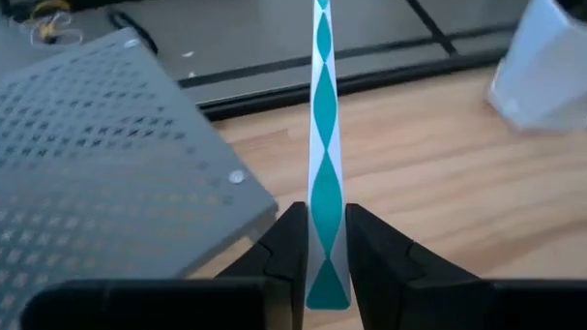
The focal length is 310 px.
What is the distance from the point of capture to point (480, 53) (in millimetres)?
465

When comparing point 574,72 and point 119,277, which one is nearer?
point 119,277

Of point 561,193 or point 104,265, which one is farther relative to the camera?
point 561,193

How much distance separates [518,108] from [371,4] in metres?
1.871

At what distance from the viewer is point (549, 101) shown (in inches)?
14.54

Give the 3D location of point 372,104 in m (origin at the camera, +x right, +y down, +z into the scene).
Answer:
(0.111, -0.085, 0.436)

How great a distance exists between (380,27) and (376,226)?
204.4 cm

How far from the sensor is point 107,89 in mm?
245

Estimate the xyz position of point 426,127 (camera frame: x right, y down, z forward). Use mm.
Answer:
(177, -50, 412)

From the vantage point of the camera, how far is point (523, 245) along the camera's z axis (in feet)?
1.072

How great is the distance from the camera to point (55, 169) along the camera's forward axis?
206mm

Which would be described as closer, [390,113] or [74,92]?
[74,92]

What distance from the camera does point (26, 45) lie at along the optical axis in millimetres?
1882

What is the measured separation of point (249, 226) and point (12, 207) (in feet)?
0.480

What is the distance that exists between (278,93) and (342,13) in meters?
1.777

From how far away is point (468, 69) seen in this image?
0.468 meters

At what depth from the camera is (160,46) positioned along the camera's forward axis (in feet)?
5.926

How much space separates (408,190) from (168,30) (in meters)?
1.949

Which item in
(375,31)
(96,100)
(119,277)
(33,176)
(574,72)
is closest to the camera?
(119,277)

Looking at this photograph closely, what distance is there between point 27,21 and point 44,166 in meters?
2.506

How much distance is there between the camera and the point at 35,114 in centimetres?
23.2

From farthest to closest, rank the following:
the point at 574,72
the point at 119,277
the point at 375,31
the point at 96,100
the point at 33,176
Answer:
the point at 375,31 > the point at 574,72 > the point at 96,100 > the point at 33,176 > the point at 119,277

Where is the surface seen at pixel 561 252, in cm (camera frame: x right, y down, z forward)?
(28.2, 9.2, 32.2)
